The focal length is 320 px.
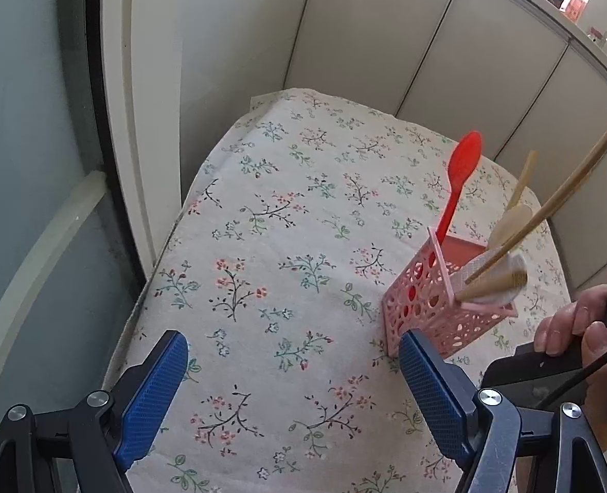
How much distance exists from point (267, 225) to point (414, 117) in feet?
2.87

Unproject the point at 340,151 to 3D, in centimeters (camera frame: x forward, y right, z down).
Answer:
(45.0, 5.5, -13.9)

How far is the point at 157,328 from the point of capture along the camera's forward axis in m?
0.23

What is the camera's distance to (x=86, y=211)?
15.0 centimetres

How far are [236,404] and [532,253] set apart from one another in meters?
0.53

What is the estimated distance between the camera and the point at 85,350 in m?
0.20

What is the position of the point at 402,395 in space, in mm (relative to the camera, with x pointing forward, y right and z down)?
(260, 92, 137)

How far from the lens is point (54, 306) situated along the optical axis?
15.3 cm

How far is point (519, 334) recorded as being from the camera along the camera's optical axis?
0.34 m

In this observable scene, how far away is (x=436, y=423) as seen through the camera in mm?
77

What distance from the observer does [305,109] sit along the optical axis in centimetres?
48.8

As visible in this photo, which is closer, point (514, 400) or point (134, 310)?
point (514, 400)

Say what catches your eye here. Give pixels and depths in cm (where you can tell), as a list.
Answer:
- pale wooden spoon (511,216)
- floral tablecloth (283,298): 28.6 cm
- red spoon (459,180): 21.2 cm
- chopstick (565,191)
- pink perforated utensil holder (439,298): 21.8 cm

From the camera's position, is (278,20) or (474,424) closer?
(474,424)

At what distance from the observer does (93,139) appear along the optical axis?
141 millimetres

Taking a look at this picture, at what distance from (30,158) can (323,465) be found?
28.3 cm

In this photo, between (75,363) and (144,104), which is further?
(75,363)

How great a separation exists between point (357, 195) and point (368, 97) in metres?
0.73
